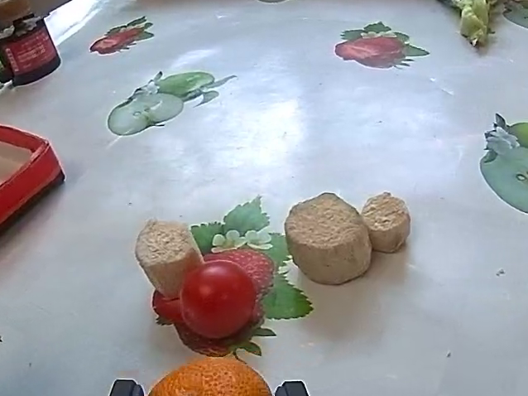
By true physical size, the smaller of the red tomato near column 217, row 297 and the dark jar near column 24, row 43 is the red tomato.
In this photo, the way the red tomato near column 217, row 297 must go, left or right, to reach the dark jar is left.
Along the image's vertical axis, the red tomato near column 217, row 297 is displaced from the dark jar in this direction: down.
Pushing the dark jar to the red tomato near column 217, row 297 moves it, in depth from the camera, closer
